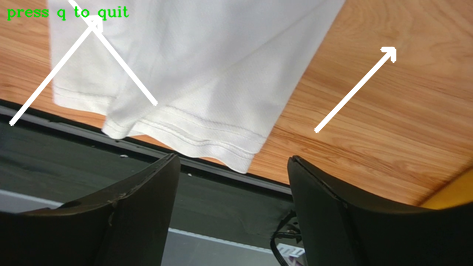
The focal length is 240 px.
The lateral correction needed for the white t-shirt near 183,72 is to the left.
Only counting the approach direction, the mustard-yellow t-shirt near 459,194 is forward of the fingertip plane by 2.1 cm.
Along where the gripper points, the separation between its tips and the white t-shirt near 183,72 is 7.2 cm.
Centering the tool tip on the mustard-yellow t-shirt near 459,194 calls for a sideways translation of 22.8 cm right.
